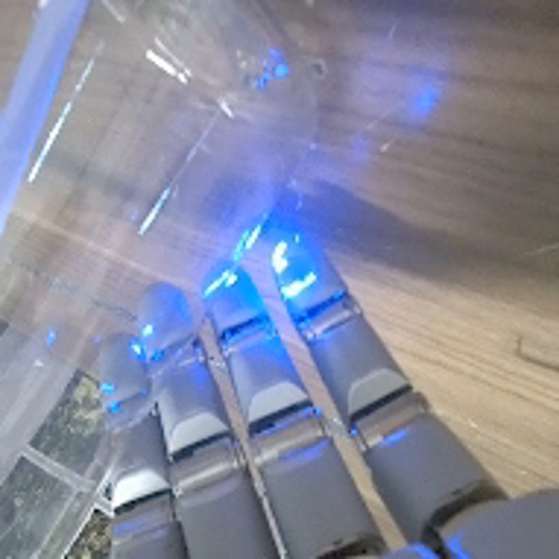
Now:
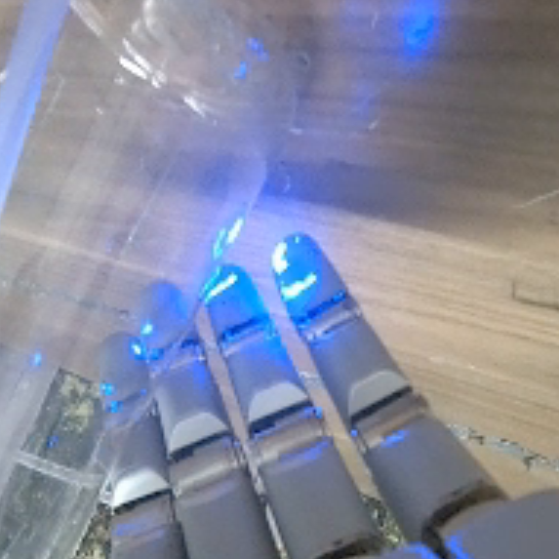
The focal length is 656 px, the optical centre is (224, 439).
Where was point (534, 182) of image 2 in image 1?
[545, 230]
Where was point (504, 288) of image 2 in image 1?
[510, 342]
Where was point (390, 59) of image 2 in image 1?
[407, 77]
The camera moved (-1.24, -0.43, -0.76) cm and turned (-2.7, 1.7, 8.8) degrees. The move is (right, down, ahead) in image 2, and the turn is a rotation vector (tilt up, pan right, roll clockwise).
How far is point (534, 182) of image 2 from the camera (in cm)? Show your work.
Same point in image 1: (545, 230)
Lens distortion: small, but non-square pixels can throw off triangulation
Depth ≈ 14.4 cm
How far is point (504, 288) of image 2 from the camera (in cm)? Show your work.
Same point in image 1: (510, 342)
Lens distortion: small, but non-square pixels can throw off triangulation
Depth ≈ 18.6 cm
